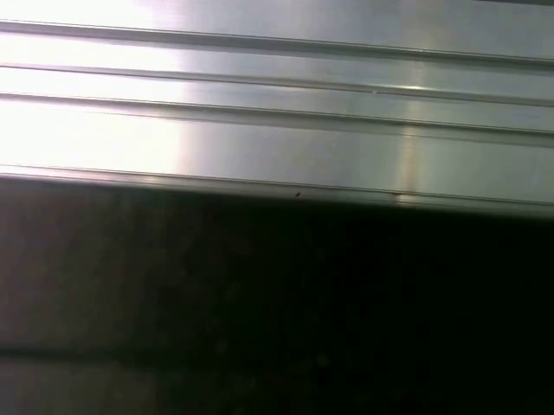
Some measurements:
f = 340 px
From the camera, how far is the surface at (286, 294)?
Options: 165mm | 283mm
165mm
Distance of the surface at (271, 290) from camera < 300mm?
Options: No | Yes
Yes
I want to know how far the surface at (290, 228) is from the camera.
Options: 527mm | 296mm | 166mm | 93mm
166mm
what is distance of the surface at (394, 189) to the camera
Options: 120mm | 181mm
181mm
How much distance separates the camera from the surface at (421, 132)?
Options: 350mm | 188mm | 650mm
188mm
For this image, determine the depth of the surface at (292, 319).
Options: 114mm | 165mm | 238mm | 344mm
165mm
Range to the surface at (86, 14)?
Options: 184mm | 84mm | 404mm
184mm
